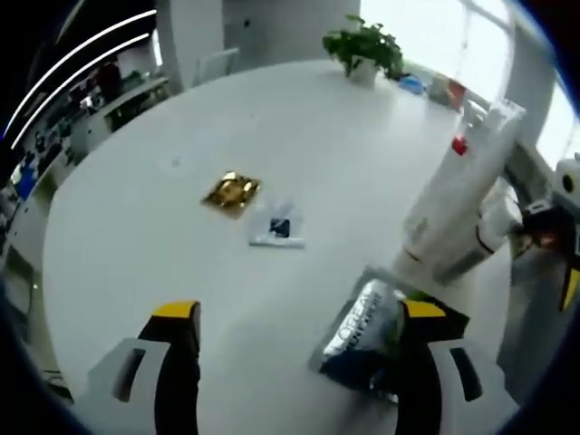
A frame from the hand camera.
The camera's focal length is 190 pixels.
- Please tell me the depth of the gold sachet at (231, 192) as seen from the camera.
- The depth is 0.244 meters.
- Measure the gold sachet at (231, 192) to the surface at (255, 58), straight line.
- About 3.201 meters.
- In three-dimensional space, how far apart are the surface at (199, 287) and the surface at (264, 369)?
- I'd say 0.101 meters.
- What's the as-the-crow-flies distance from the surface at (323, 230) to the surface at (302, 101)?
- 0.397 meters or so.
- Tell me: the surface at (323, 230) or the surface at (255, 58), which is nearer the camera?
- Looks like the surface at (323, 230).
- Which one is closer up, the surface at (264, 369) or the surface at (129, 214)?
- The surface at (264, 369) is nearer.
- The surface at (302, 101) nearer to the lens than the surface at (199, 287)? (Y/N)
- N
